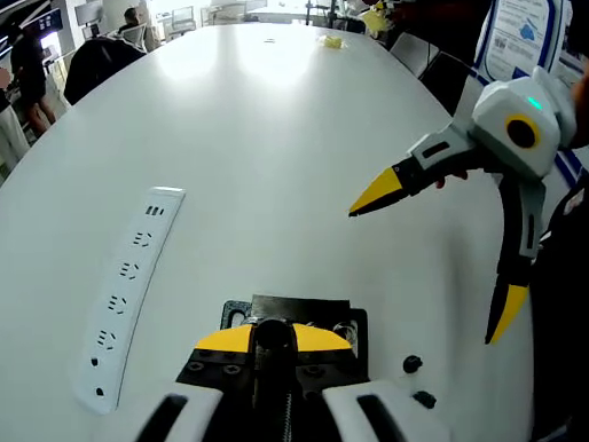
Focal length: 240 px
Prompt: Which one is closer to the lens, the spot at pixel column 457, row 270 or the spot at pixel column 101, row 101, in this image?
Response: the spot at pixel column 457, row 270

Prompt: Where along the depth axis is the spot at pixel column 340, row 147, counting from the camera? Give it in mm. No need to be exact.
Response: 382 mm

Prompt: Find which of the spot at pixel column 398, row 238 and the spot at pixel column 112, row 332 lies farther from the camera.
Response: the spot at pixel column 398, row 238

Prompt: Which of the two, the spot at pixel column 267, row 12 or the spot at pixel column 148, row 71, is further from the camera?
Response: the spot at pixel column 267, row 12

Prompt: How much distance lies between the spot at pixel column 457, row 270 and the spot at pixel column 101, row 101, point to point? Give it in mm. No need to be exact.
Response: 945 mm

